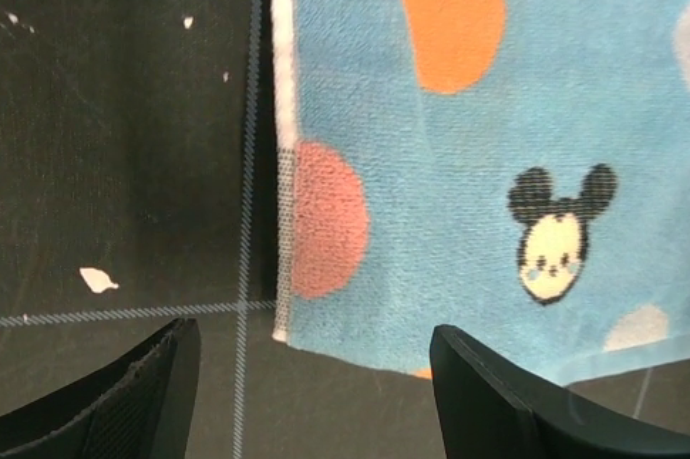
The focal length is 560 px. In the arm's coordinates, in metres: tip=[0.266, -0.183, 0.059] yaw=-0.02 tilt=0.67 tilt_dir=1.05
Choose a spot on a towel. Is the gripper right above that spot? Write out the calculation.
Towel: at (529, 115)
Going straight down, the gripper lands at: (274, 292)
Offset right in the image ≈ 0.100 m
Offset up in the image ≈ 0.055 m
Image right, in the arm's axes = (cos(yaw), sin(yaw)) = (cos(-0.02), sin(-0.02)) = (1.000, -0.020)
Image up, in the arm's axes = (-sin(yaw), cos(yaw)) = (0.020, 1.000)
Move = offset right · image right + offset up · image up = 0.100 · (1.000, -0.020) + 0.055 · (0.020, 1.000) = (0.101, 0.053) m
New position = tip + move = (0.266, -0.183) + (0.101, 0.053) = (0.367, -0.130) m
Length of the move = √(0.101² + 0.053²) = 0.114 m
Lined up (within 0.02 m)? 0.114 ≥ 0.02, so no
